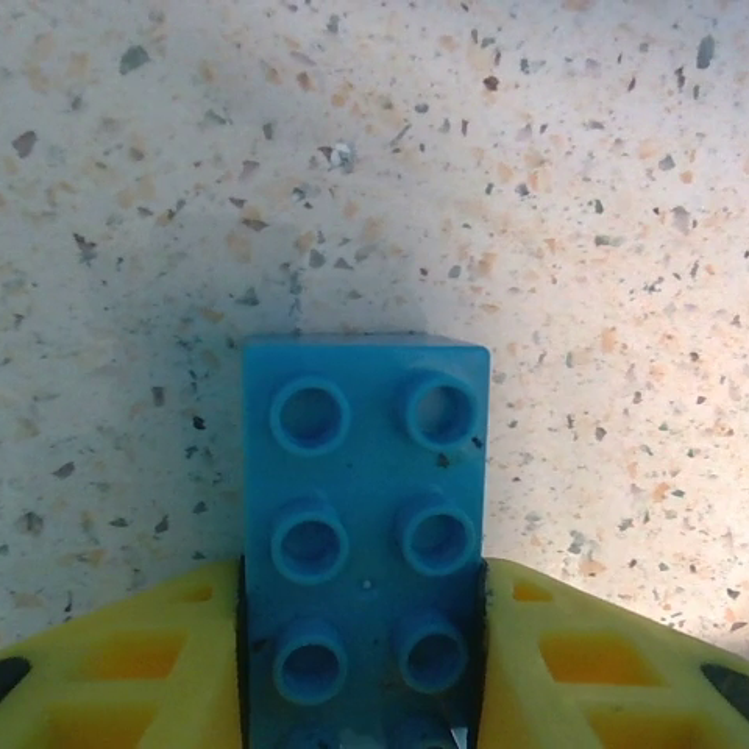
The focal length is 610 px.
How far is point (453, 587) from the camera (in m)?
0.08
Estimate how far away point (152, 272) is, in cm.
8.8
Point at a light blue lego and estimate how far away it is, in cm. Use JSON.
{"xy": [364, 425], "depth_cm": 7.7}
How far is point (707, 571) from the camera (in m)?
0.12
